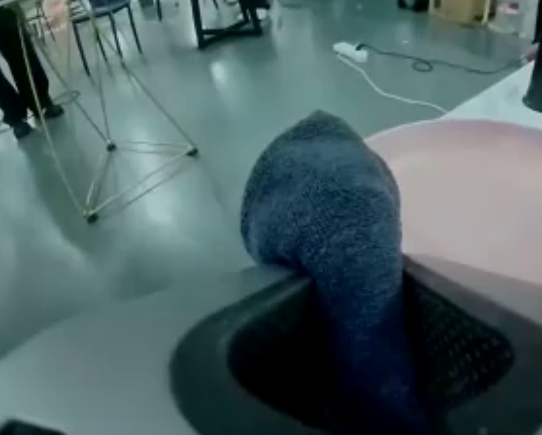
Is the dark blue cloth at (321, 204) or is the surface at (94, 57) the farther one from the camera? the surface at (94, 57)
Based on this photo, what's the distance between the dark blue cloth at (321, 204) and the surface at (305, 26)? Report lengths in cm. 236.4 cm
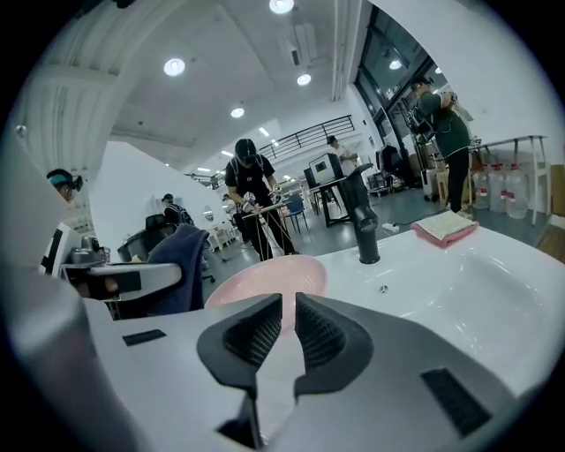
Is the plate at (266, 282) or is the cloth at (181, 260) the farther one from the camera? the plate
Based on this photo, what's the distance between the surface at (214, 243) and the cloth at (181, 260)? Report lengths in cm. 395.6 cm
